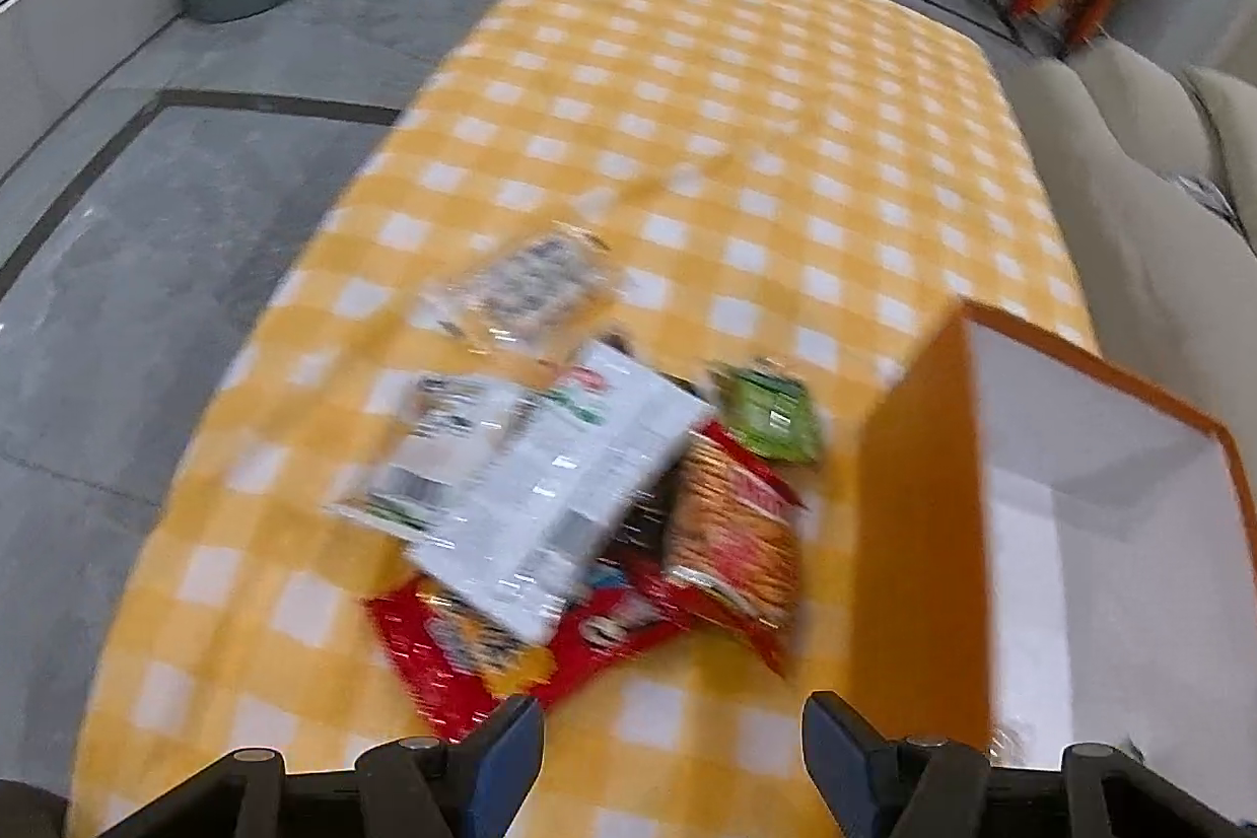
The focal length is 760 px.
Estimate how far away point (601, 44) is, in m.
0.574
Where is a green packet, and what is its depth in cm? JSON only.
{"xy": [767, 408], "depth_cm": 38.1}
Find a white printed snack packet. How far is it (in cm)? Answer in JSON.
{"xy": [609, 426], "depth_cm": 32.3}
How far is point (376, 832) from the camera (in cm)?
7.6
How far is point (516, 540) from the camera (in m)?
0.291
